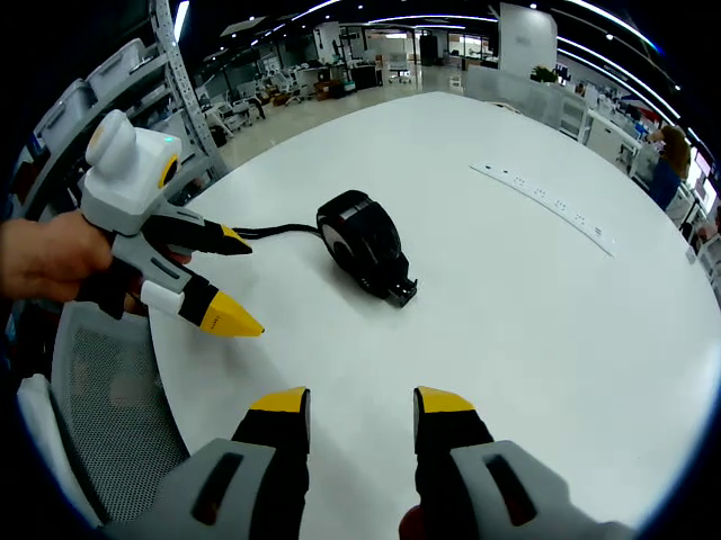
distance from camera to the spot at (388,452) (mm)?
153
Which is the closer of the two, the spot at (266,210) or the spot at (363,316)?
spot at (363,316)
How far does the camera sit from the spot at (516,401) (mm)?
159
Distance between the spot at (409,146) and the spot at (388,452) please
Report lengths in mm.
492
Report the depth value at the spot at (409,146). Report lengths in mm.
423
